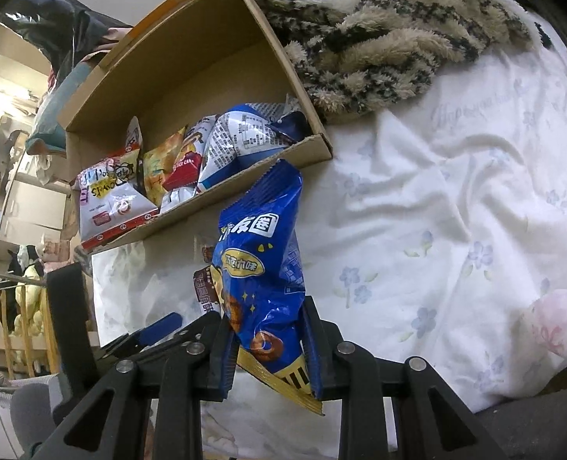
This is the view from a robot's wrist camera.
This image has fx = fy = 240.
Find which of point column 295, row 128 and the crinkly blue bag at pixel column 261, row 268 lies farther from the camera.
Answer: point column 295, row 128
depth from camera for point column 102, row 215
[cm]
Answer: 20.2
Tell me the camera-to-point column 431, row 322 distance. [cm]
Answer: 14.0
